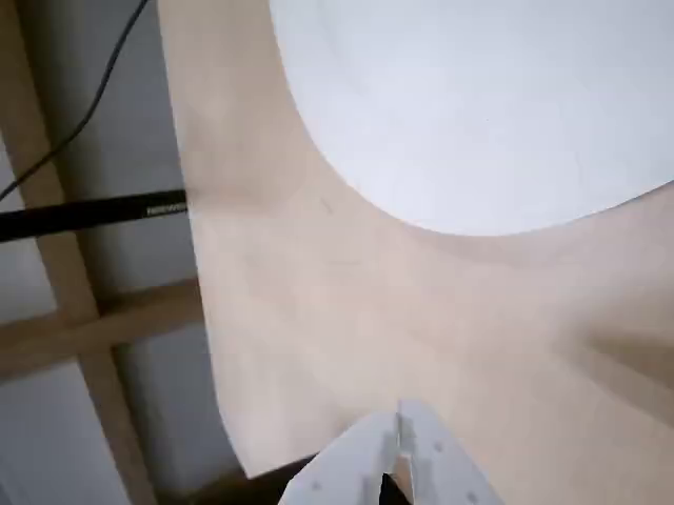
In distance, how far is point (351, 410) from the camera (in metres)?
0.214
